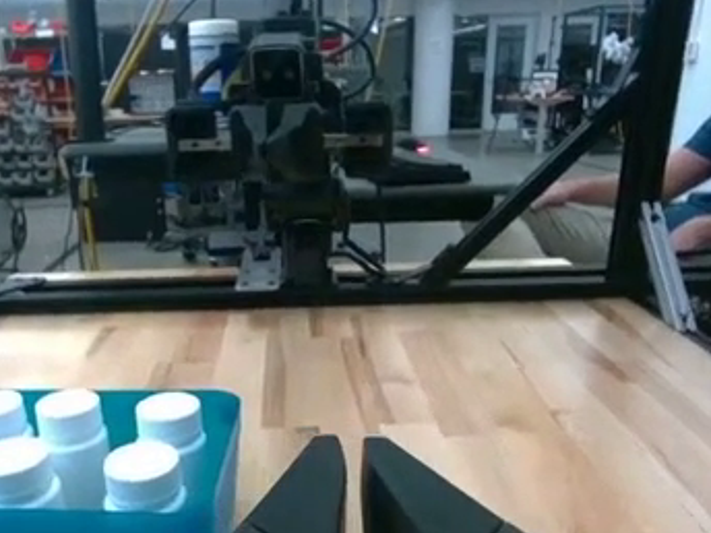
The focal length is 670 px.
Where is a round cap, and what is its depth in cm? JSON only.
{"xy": [145, 480], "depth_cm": 30.3}
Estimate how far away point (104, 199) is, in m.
1.180
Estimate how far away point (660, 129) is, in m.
0.714
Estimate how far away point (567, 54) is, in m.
3.717
